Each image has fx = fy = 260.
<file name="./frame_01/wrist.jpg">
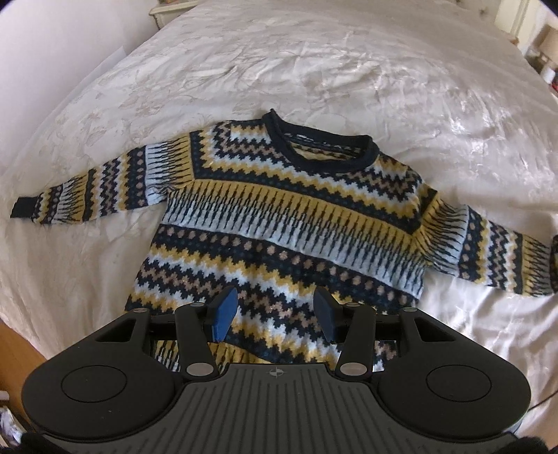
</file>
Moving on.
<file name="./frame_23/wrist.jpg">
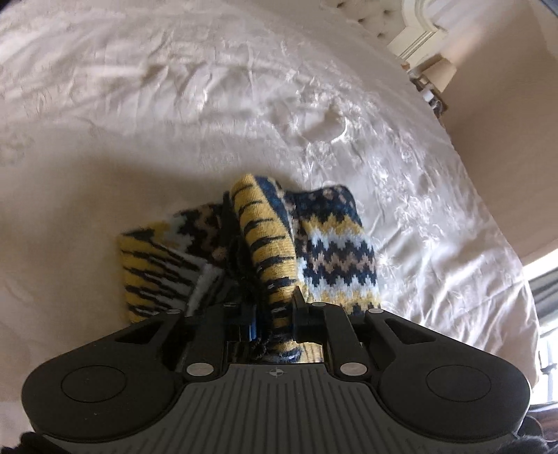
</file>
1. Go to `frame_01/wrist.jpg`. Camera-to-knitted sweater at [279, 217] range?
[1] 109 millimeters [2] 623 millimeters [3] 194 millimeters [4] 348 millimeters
4
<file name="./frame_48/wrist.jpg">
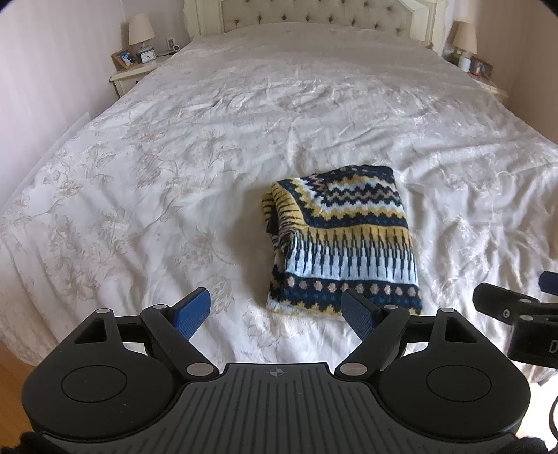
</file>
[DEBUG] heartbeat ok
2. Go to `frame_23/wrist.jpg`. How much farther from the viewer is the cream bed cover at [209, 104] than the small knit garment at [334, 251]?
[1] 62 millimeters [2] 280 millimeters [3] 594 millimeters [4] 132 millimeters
1
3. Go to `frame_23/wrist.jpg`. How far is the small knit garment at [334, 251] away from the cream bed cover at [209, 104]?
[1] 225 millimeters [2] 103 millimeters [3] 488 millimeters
1
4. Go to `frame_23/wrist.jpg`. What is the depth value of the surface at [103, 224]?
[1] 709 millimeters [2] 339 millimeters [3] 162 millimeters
3
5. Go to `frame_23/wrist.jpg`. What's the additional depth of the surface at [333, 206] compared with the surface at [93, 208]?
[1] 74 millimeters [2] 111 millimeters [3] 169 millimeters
1
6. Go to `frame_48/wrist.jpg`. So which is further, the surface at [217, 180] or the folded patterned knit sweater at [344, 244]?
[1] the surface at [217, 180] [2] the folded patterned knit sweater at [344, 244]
1
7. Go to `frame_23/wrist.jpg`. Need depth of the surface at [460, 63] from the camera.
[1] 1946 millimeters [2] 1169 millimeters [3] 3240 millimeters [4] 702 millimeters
2
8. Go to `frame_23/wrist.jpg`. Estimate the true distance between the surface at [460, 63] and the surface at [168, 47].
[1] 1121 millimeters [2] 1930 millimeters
2
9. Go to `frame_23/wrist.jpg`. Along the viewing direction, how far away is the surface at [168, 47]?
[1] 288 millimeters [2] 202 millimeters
1
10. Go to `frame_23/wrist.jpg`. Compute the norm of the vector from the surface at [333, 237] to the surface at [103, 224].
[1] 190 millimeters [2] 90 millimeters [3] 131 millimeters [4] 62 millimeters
1
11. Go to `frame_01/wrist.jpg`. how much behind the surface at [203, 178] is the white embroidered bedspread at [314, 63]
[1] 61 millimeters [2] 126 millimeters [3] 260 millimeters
2
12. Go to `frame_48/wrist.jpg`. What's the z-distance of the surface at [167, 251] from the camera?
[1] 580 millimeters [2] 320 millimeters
2
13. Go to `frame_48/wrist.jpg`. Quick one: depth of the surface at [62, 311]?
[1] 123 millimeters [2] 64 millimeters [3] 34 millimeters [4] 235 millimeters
4
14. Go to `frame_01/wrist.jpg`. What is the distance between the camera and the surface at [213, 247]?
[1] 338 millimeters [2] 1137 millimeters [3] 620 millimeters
1
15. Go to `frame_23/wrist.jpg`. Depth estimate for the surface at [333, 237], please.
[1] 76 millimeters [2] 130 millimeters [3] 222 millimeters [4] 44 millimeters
3
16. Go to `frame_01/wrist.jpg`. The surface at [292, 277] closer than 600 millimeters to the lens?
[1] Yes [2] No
1
